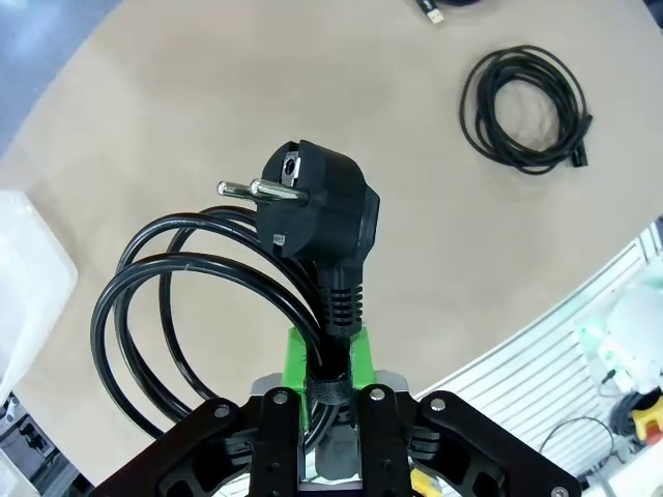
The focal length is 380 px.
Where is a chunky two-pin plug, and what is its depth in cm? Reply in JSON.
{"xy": [318, 206], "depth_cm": 10.6}
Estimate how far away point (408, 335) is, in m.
0.40
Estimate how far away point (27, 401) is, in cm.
50.2
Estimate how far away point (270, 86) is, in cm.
35.0
